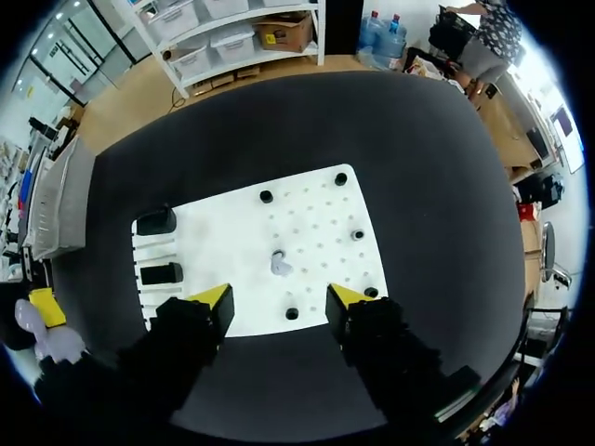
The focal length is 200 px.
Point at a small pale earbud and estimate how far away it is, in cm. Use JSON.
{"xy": [278, 263], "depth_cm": 16.0}
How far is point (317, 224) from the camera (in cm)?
19.5
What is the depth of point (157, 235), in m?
0.207
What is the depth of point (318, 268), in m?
0.185
